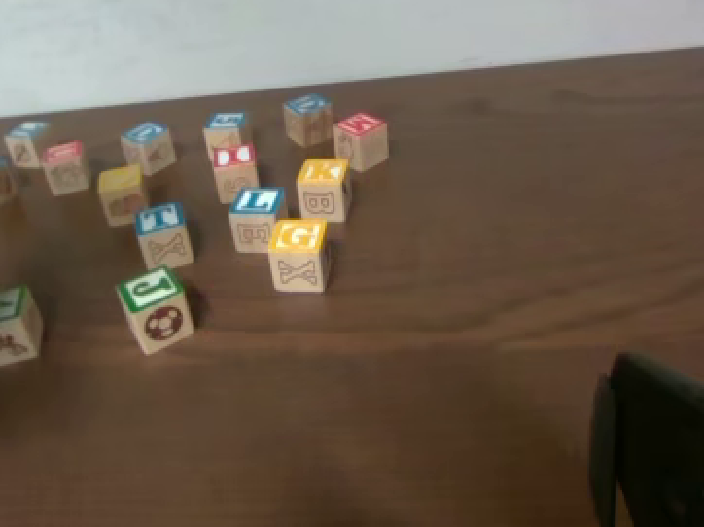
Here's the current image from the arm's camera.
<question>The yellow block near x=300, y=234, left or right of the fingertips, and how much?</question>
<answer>right 15mm</answer>
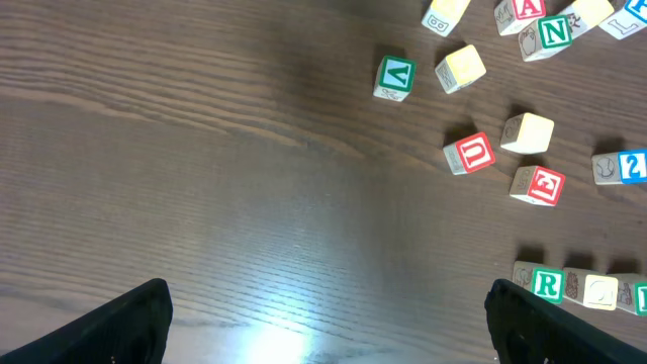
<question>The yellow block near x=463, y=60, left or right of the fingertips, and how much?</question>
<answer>right 126mm</answer>
